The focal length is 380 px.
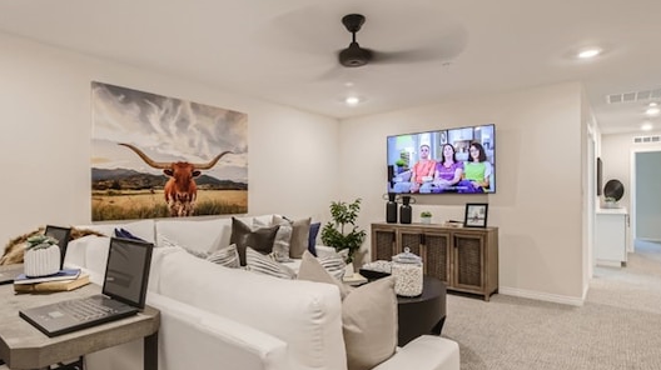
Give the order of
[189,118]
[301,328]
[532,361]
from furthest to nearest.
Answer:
1. [189,118]
2. [532,361]
3. [301,328]

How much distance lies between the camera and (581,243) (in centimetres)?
403

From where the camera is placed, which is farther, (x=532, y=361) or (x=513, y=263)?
(x=513, y=263)

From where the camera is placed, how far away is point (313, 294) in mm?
1152

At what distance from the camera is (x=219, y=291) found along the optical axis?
1.36m

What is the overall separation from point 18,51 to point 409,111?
13.8 ft

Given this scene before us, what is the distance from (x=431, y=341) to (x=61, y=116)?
10.7ft

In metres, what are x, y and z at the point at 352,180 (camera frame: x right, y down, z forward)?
(0.33, -0.06, 5.83)

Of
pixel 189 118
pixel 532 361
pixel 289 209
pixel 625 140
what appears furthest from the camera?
pixel 625 140

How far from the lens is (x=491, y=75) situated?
3900mm

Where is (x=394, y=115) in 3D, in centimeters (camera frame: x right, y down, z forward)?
(90, -97, 542)

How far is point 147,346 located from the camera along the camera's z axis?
136 centimetres

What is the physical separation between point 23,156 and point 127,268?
215 centimetres

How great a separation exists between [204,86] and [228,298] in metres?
3.32

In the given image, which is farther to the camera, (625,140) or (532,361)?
(625,140)

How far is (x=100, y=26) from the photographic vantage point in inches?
108

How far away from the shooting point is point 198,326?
1214 millimetres

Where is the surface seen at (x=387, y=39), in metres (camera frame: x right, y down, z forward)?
(0.43, -1.11, 2.98)

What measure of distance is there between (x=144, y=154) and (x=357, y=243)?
2.94 metres

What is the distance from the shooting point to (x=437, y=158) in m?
4.93

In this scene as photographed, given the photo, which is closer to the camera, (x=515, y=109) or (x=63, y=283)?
(x=63, y=283)

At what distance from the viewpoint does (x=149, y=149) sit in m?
3.61

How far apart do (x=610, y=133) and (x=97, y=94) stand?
8.28 m
